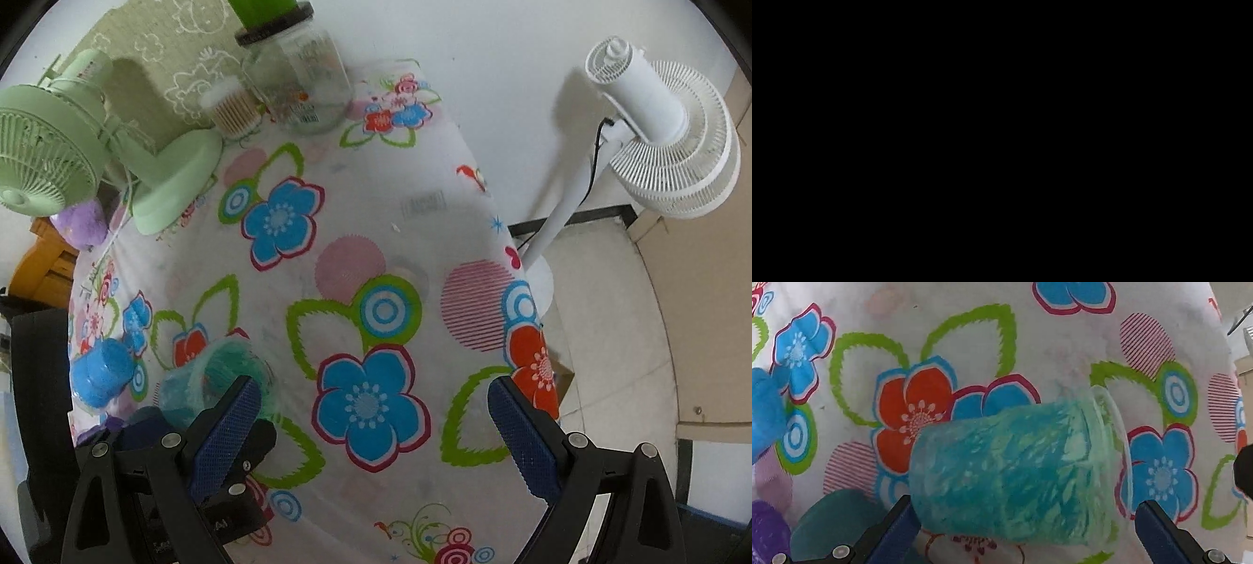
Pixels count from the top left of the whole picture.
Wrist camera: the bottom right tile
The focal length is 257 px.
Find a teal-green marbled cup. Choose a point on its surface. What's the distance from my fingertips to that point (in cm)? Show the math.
Where the fingertips would meet: pixel (1025, 490), depth ≈ 13.1 cm
Teal-green marbled cup: pixel (1020, 472), depth ≈ 8.7 cm
Forward = object depth − fingertip depth = 8.7 − 13.1 = -4.4 cm
Right of the fingertips ≈ -0.2 cm
Down from the fingertips ≈ -1.8 cm
Straight-line distance = √(forward² + right² + down²) = √((-4.4)² + (-0.2)² + (-1.8)²) = 4.8 cm
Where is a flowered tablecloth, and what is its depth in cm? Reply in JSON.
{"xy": [948, 292], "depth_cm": 15.3}
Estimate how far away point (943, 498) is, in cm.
9.2
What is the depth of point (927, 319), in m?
0.149
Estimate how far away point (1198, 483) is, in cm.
16.5
